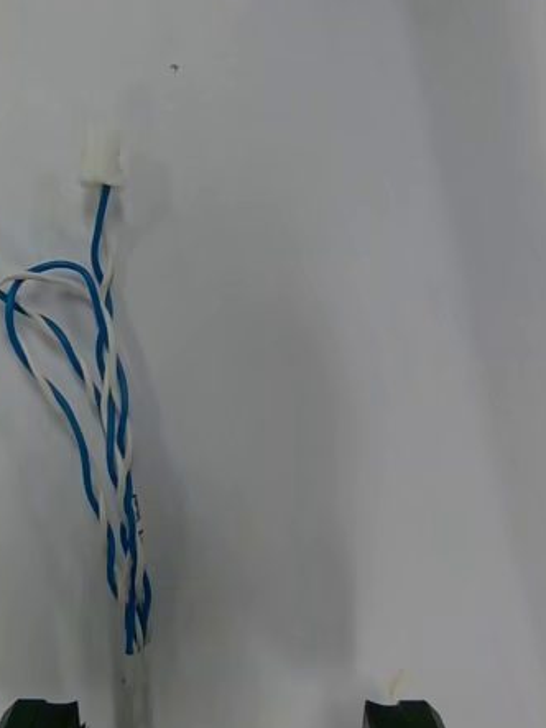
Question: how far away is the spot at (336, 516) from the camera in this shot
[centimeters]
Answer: 11.3 cm

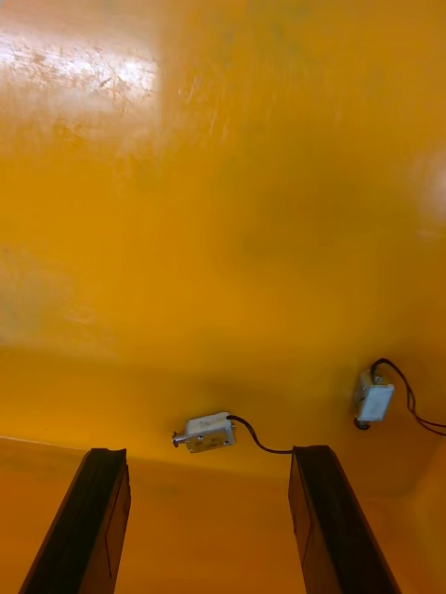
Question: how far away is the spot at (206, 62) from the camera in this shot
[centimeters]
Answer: 11.1 cm

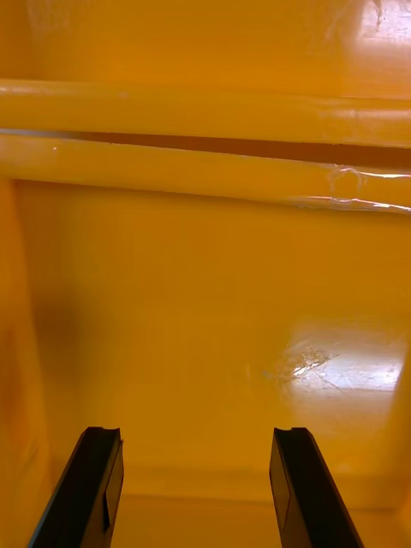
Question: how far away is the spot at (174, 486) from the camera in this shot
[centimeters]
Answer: 28.1 cm

